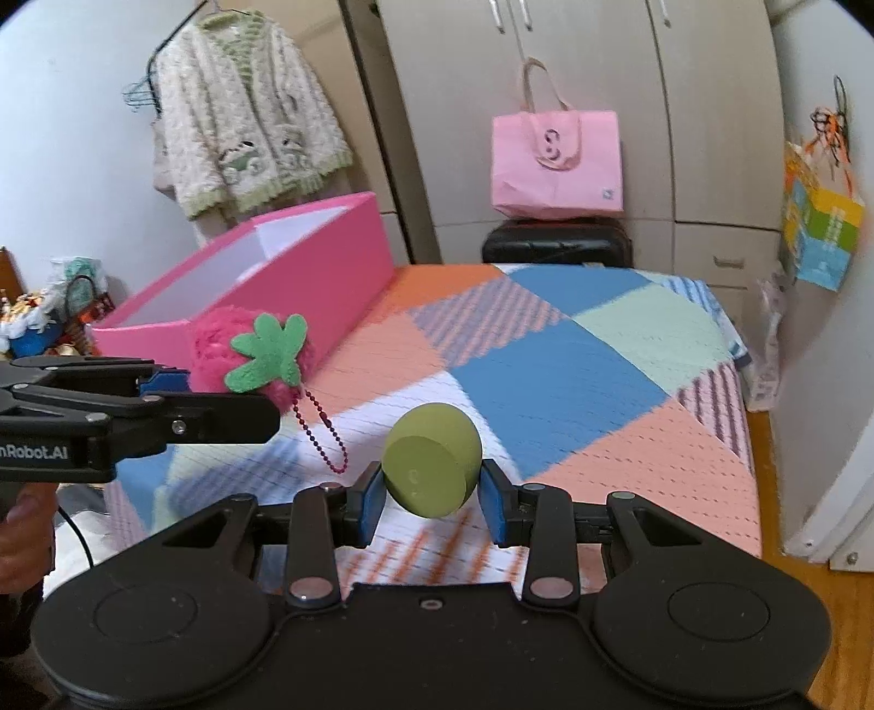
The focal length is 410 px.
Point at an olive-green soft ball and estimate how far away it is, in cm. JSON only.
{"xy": [432, 462], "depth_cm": 13.3}
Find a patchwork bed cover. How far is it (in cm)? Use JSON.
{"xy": [547, 372], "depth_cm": 28.9}
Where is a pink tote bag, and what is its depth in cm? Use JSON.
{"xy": [557, 164], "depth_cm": 82.6}
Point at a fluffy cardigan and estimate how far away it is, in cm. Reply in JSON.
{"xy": [246, 120], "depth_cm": 87.3}
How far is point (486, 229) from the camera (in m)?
1.12
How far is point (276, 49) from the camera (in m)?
0.86
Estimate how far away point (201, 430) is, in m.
0.12
